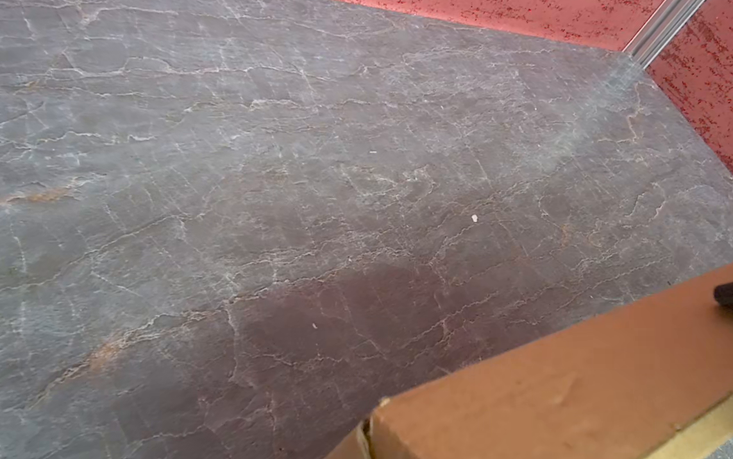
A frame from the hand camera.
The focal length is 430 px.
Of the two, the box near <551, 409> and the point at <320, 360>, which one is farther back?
the point at <320, 360>

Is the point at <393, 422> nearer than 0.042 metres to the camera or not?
no

